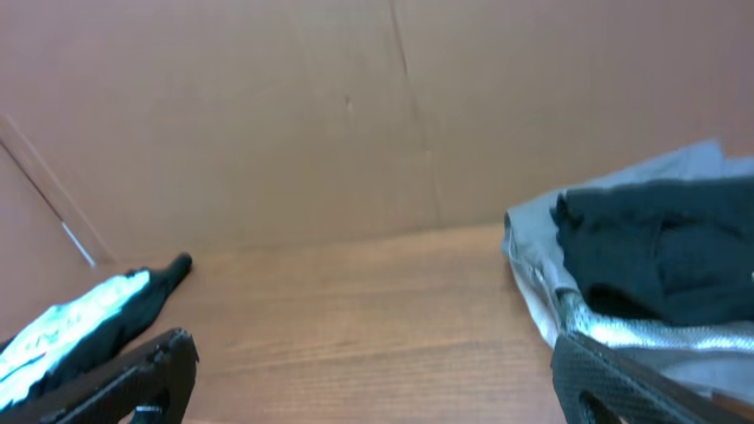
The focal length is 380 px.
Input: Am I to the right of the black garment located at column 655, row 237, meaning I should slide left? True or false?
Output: false
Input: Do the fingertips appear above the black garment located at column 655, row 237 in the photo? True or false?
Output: false
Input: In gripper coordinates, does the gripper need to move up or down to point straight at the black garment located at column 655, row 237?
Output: down
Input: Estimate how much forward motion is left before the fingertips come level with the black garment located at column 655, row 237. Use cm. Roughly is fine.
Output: 23 cm
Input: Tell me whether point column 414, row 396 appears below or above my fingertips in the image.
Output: below
